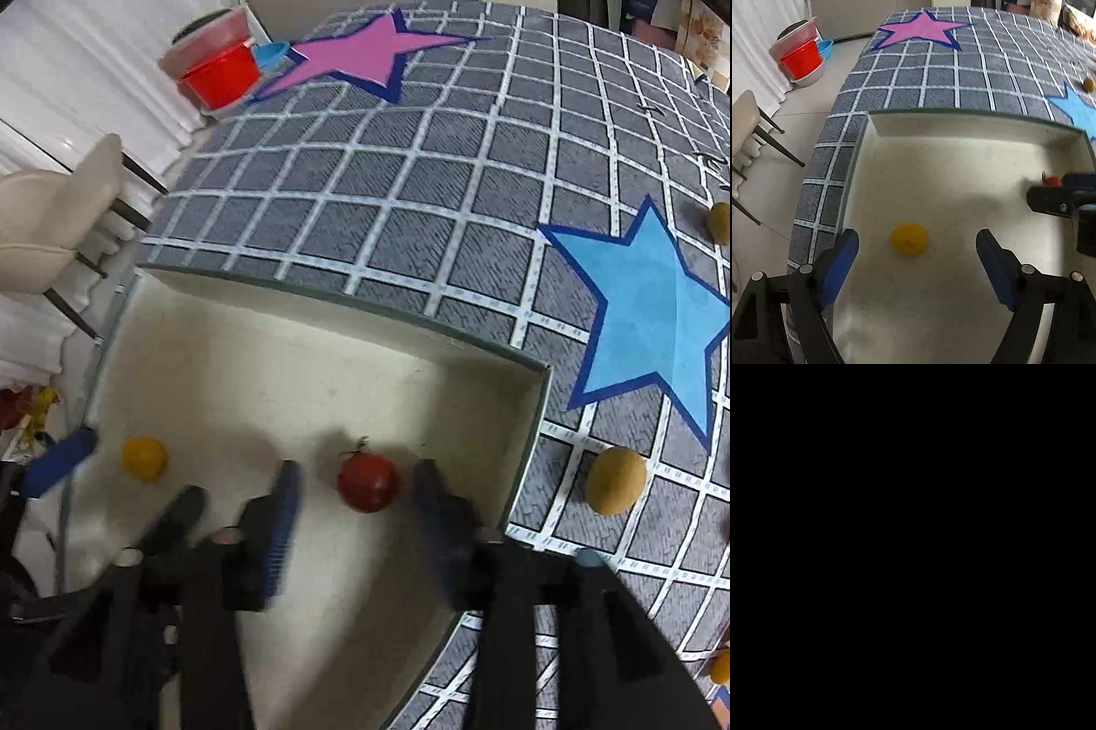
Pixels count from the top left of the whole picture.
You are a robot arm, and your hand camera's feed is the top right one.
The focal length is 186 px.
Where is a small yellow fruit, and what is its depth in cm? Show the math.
Location: (910, 243)
Endpoints: (889, 240), (928, 240)
Size in the image = 928 - 889 = 39 px
True size: about 2.6 cm
Depth = focal length * true size / size in the image = 186 * 2.6 / 39 = 12.4 cm
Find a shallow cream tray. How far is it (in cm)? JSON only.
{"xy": [975, 126], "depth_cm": 15.0}
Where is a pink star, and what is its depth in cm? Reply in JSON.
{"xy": [921, 31], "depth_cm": 26.7}
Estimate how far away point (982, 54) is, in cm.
21.9
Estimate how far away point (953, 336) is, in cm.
10.0
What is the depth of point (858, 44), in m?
1.30
